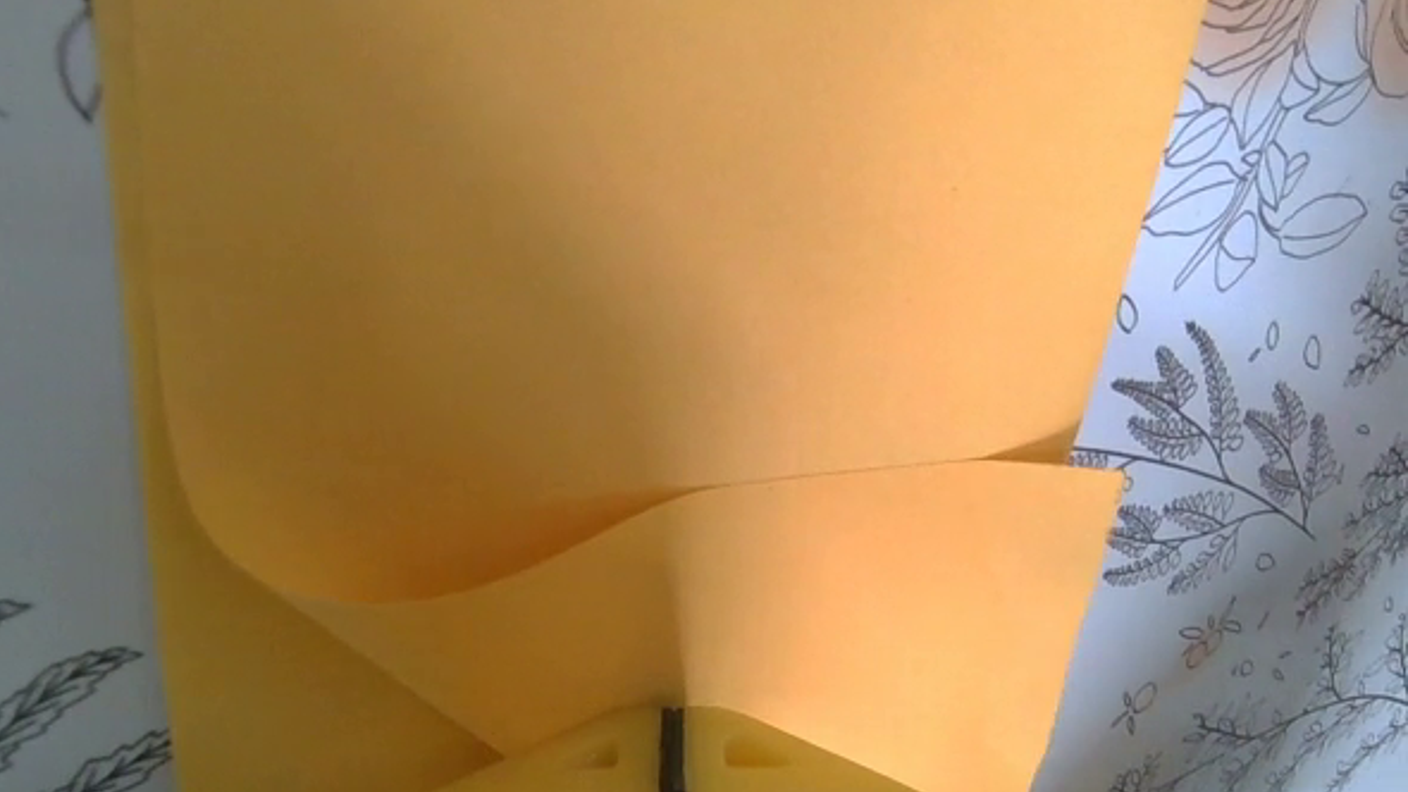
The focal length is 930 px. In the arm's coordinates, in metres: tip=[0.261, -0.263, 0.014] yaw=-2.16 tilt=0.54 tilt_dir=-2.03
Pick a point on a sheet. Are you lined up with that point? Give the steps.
Sheet: pixel (645, 196)
Where the gripper would land: (660, 740)
Error right in the picture ≈ 0.001 m
Error up in the picture ≈ 0.055 m
Picture right, in the arm's axes = (cos(yaw), sin(yaw)) = (cos(-2.16), sin(-2.16)) = (-0.556, -0.831)
Picture up, in the arm's axes = (-sin(yaw), cos(yaw)) = (0.831, -0.556)
Move = error right × picture right + error up × picture up = 0.001 × (-0.556, -0.831) + 0.055 × (0.831, -0.556) = (0.045, -0.031) m
Goal = tip + move = (0.261, -0.263) + (0.045, -0.031) = (0.306, -0.294) m
Length of the move = √(0.045² + (-0.031)²) = 0.055 m
Lined up (within 0.02 m)? 0.055 ≥ 0.02, so no
